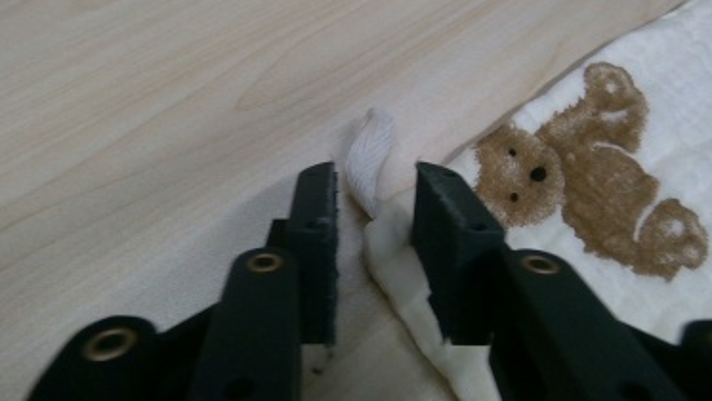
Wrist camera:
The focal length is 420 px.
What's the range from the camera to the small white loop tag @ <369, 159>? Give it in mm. Approximately 121 mm.
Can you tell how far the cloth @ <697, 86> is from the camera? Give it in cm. 14.4 cm or so.
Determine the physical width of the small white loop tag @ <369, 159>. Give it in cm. Close to 1.1 cm.
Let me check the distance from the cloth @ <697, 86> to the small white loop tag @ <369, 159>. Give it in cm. Estimated: 12.2 cm.
